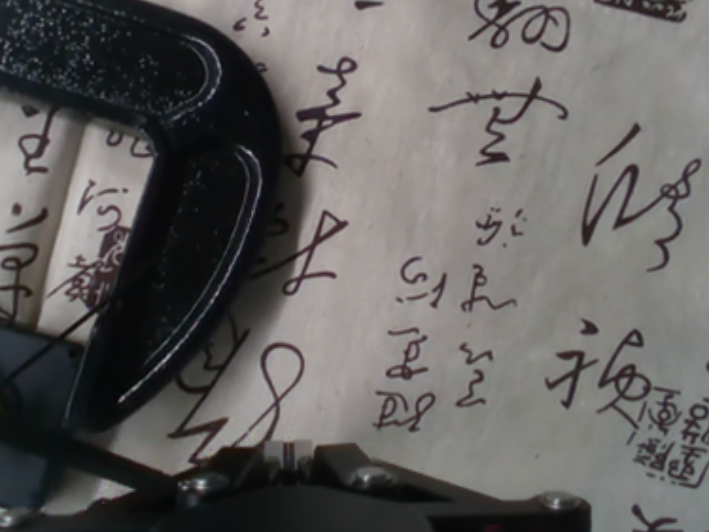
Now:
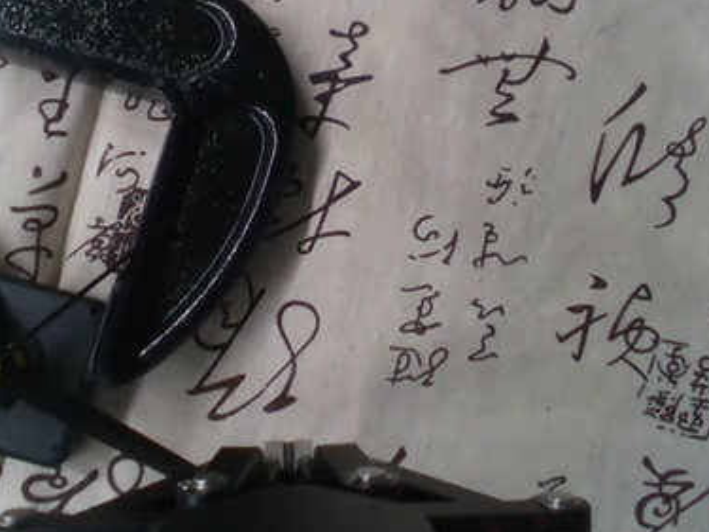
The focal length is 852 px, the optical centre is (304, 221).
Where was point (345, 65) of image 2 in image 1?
[332, 102]
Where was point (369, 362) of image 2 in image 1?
[355, 406]
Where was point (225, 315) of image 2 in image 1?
[208, 357]
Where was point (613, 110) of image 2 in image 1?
[606, 151]
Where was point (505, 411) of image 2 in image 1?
[493, 458]
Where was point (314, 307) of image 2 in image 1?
[299, 350]
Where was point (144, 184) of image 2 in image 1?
[126, 222]
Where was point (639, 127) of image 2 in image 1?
[633, 168]
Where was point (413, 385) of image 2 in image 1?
[399, 430]
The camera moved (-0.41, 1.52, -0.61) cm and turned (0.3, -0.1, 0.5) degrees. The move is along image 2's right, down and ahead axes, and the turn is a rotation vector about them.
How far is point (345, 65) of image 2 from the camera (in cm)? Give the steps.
Match in image 1: (332, 102)
Lens distortion: small
Without the rotation = (332, 102) rotated by (-0.3, 0.1, -0.5) degrees = (332, 106)
Parallax in y = 106 - 65 = 41 px
Pixels from centre = 106 - 221 = -115 px
Depth = (focal length * move down - pixels from centre * move ahead) / parallax = (852 * 1.52 - (-115) * (-0.61)) / 41 = (1295.04 - 70.15) / 41 = 1224.89 / 41 = 29.9 cm
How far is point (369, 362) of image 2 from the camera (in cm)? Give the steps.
Match in image 1: (355, 406)
Lens distortion: small
Without the rotation = (355, 406) rotated by (-0.3, 0.1, -0.5) degrees = (358, 410)
Parallax in y = 410 - 362 = 48 px
Pixels from centre = 410 - 221 = 189 px
Depth = (focal length * move down - pixels from centre * move ahead) / parallax = (852 * 1.52 - 189 * (-0.61)) / 48 = (1295.04 - (-115.29)) / 48 = 1410.33 / 48 = 29.4 cm
